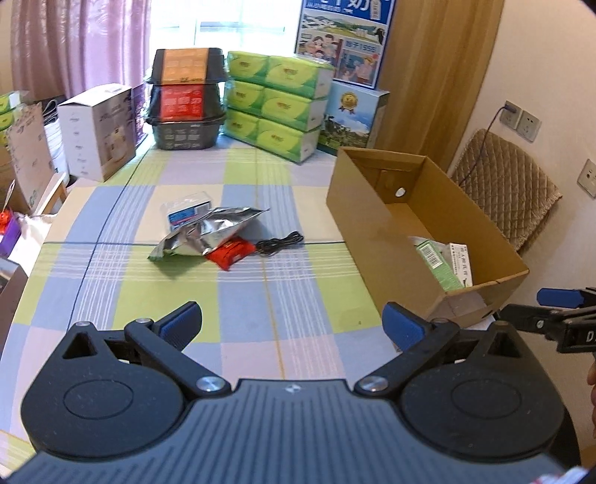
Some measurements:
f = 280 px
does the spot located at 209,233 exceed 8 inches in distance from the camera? Yes
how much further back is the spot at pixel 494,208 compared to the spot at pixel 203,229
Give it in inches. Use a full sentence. Behind the spot at pixel 203,229, at a greater camera distance, sits the spot at pixel 494,208, by 13.8 inches.
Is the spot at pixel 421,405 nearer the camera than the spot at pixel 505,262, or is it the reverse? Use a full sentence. Looking at the spot at pixel 421,405 and the spot at pixel 505,262, what sits nearer the lens is the spot at pixel 421,405.
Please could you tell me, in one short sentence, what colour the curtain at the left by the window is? The curtain is a pinkish purple.
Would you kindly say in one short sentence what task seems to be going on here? The gripper seems to be sorting or packing items on a table, perhaps into an open box.
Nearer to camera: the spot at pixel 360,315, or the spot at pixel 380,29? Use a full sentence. Of the spot at pixel 380,29 and the spot at pixel 360,315, the one nearer the lens is the spot at pixel 360,315.
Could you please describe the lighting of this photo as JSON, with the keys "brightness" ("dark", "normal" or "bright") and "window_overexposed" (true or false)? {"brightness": "bright", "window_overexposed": true}
